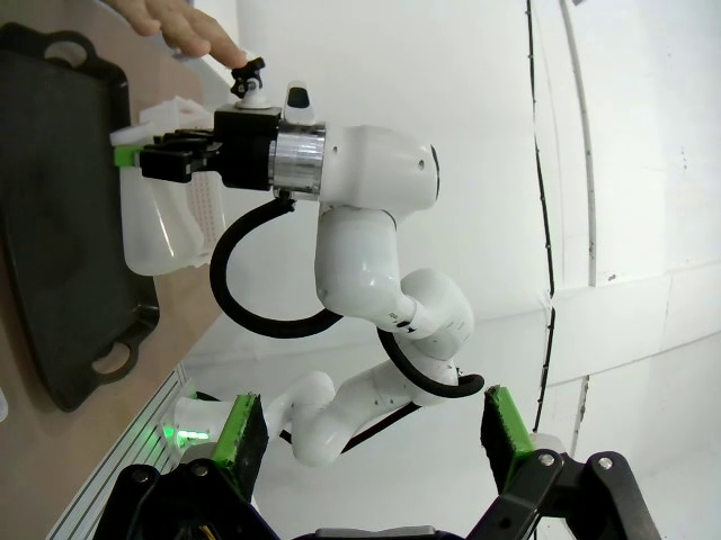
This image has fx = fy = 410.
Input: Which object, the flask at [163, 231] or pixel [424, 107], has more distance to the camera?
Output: Pixel [424, 107] is the farther one.
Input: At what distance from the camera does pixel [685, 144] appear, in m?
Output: 1.41 m from the camera.
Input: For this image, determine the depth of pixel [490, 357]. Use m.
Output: Estimated at 1.65 m.
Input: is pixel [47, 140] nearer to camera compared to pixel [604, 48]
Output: Yes
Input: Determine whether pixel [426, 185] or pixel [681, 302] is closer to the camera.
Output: That would be pixel [426, 185].
